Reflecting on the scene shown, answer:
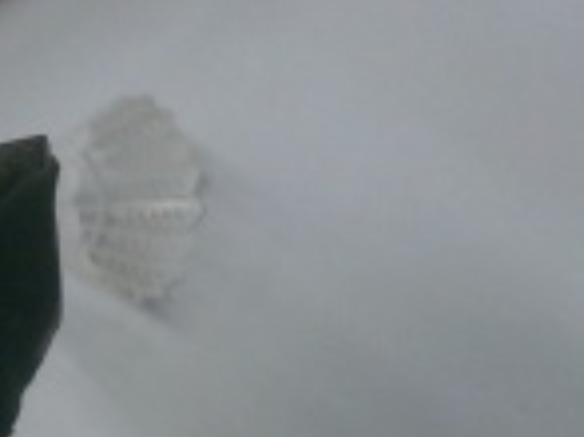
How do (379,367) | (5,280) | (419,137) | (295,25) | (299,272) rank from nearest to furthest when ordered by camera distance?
(5,280) → (379,367) → (299,272) → (419,137) → (295,25)

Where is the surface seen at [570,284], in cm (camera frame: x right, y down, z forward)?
(8.8, 2.0, 27.2)

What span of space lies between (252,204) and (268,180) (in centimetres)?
1.1

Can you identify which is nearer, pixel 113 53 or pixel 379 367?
pixel 379 367

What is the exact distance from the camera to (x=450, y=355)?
0.862 ft

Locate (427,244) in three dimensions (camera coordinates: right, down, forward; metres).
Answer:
(0.045, 0.008, 0.285)

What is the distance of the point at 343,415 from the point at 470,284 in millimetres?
58

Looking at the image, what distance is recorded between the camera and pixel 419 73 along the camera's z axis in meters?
0.328

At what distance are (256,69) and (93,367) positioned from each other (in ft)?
0.430

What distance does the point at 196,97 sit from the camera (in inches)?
13.11

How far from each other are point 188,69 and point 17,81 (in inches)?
2.72

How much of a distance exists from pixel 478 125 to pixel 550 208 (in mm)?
43

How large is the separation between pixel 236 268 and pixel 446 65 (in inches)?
4.54

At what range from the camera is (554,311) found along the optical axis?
0.877 feet

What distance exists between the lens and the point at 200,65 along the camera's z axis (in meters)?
0.342

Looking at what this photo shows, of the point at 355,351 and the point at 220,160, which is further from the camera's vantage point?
the point at 220,160

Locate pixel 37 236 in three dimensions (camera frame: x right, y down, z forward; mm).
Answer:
(-25, 2, 88)

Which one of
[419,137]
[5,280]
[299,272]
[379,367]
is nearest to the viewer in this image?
[5,280]

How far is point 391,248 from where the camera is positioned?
0.286m

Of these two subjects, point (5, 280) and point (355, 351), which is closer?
point (5, 280)

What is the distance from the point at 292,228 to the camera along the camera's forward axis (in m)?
0.294

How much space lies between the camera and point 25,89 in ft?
1.128

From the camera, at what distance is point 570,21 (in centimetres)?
33.4
